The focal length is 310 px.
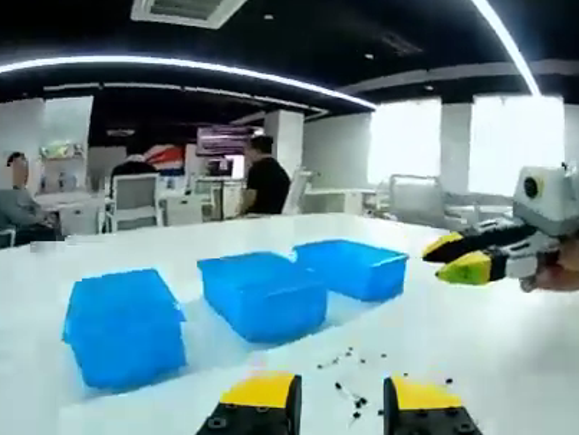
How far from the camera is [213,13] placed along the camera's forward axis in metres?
2.22

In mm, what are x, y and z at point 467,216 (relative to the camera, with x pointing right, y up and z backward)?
(1349, 30, -2025)

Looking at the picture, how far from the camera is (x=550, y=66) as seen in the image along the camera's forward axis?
2319 millimetres

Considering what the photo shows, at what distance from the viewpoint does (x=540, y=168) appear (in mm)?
218

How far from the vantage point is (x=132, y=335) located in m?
0.22

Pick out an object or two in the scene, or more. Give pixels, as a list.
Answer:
- white table (25, 428)

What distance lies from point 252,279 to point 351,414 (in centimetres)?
29.6

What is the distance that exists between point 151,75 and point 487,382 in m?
4.91

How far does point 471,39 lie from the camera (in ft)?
8.12

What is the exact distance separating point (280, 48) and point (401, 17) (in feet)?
4.90

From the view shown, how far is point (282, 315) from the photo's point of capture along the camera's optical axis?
0.31 metres

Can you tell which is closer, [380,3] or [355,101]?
[380,3]

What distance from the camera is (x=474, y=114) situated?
3933mm

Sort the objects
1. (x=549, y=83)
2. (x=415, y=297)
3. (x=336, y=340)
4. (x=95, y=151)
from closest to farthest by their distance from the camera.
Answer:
1. (x=336, y=340)
2. (x=415, y=297)
3. (x=549, y=83)
4. (x=95, y=151)

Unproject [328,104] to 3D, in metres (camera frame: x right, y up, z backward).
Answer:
(0.648, 2.055, -5.170)

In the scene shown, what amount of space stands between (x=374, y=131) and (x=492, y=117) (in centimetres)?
208.7

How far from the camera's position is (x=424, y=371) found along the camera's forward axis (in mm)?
234

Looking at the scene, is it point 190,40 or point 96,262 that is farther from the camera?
point 190,40
